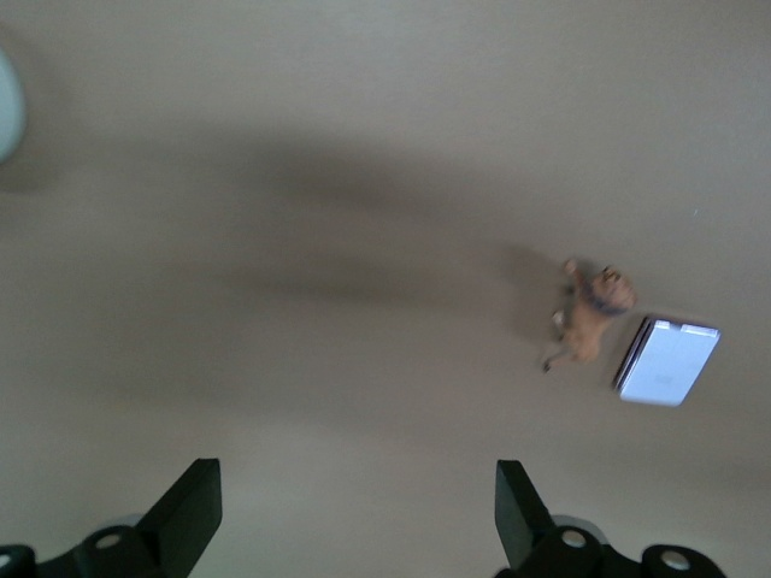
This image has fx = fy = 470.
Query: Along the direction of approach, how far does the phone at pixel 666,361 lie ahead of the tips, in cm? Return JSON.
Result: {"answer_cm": 28.3}
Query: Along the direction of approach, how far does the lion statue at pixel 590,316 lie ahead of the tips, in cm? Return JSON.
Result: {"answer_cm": 21.3}
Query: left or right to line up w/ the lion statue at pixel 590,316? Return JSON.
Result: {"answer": "right"}
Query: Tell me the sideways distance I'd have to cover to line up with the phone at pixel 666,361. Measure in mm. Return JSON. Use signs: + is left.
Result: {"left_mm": -278}
